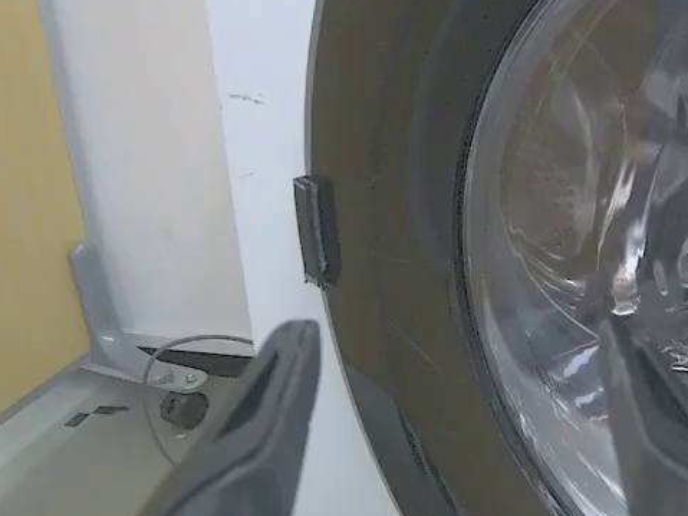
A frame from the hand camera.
what is distance of pixel 6,395 to the camera
I need it in inches. Round it.
Roughly 40 inches.
how far away is pixel 141,464 from the camera in this shot
I need it in inches. Round it.
Roughly 40 inches.
How far does pixel 58,470 lie from the point of view of this shot? I need it in inches. Round it.
Roughly 41 inches.
What is the depth value of pixel 79,78? I need it in inches. Round it.
Roughly 42 inches.
what depth is pixel 20,319 at
I need it in inches. Round it.
Roughly 41 inches.
